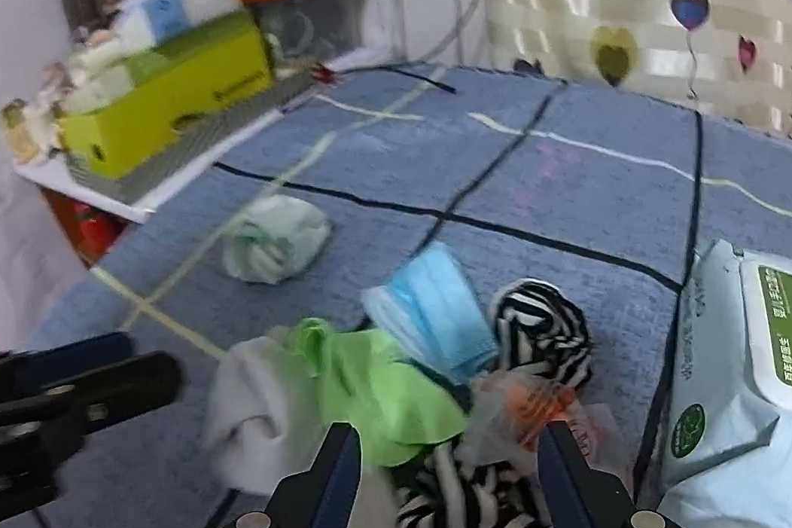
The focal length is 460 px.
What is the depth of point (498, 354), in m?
0.203
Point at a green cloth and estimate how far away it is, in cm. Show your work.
Pixel: (370, 385)
Edge pixels: (300, 323), (424, 444)
Span in pixels = √((424 - 300)² + (444 - 323)²) = 173 px
Physical span ≈ 7.0 cm
Distance from the camera = focal length · physical span / span in pixels = 460 · 7.0 / 173 = 18.6 cm
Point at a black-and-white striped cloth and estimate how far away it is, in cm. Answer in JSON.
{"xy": [478, 527], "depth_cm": 14.1}
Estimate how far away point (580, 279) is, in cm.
26.8
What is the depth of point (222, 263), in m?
0.309
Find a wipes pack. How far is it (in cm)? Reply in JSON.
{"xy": [775, 442], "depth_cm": 12.4}
